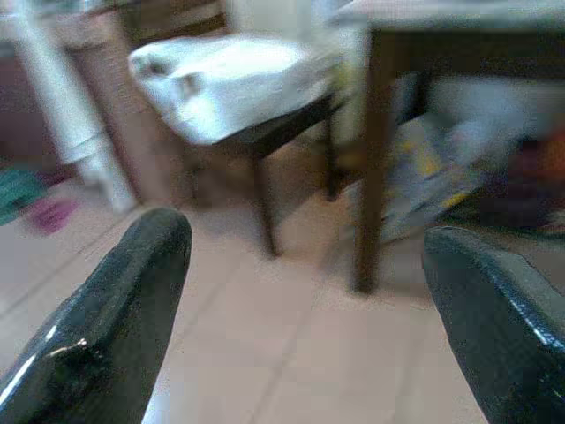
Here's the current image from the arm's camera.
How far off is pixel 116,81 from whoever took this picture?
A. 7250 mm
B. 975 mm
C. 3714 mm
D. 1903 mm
B

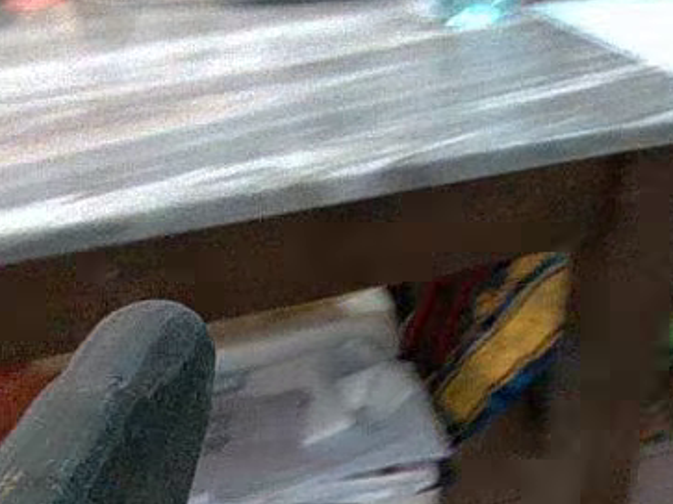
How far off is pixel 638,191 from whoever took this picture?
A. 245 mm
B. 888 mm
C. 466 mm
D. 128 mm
C

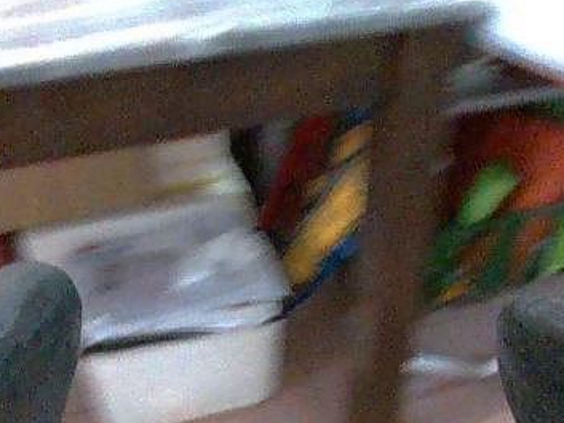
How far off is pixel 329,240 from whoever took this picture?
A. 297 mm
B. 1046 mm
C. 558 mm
B

